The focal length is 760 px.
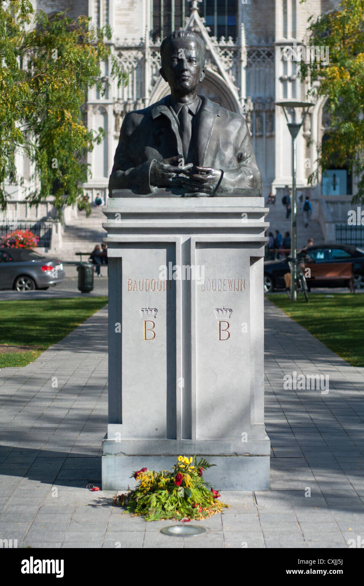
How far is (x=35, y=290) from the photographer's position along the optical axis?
26516mm

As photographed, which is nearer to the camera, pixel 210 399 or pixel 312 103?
pixel 210 399

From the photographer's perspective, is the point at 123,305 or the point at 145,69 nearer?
the point at 123,305

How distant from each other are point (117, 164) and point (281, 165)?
4438cm

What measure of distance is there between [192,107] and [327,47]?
1693 centimetres

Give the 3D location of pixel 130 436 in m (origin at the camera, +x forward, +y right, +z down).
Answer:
(5.50, -0.37, 1.03)

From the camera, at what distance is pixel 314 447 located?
671 cm

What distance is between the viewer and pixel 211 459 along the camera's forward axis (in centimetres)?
545

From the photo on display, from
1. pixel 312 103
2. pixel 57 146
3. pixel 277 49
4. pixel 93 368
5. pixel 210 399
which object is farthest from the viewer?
pixel 277 49

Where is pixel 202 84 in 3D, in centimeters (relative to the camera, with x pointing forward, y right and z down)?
(5044, 136, -1373)

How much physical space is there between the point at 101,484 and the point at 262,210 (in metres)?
2.32

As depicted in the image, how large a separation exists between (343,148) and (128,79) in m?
6.29

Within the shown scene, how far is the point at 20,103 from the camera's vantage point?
13.9m

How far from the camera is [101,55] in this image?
1811 cm

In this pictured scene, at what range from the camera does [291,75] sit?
159 feet

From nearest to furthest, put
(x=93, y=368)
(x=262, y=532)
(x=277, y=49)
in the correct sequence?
(x=262, y=532) → (x=93, y=368) → (x=277, y=49)

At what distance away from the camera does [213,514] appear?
501 centimetres

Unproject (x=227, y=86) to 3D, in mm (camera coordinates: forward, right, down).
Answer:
(49750, 2963, -13432)

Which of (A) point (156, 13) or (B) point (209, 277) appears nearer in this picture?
(B) point (209, 277)

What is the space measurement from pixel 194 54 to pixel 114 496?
324 cm

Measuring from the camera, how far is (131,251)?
17.9ft

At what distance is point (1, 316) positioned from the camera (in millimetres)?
17984

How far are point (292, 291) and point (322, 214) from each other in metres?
22.4
